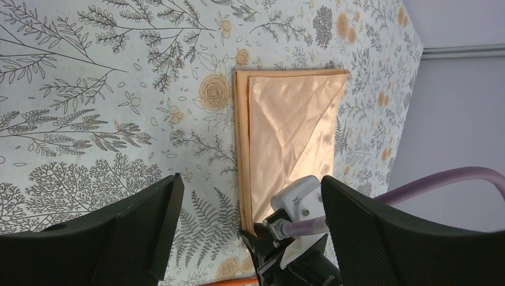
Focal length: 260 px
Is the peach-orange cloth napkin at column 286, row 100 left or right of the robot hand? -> Right
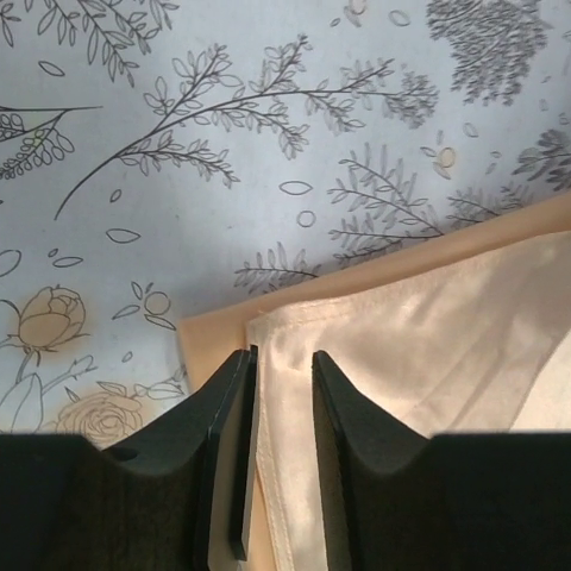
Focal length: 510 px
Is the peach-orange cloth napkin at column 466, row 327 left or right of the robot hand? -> Right
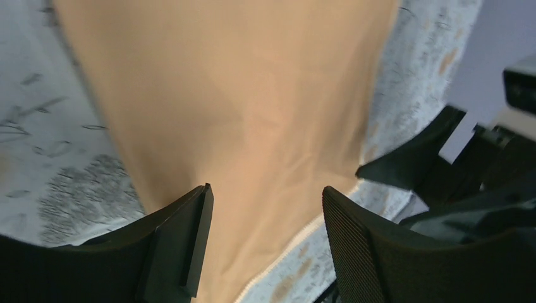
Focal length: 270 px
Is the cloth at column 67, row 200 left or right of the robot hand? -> Left
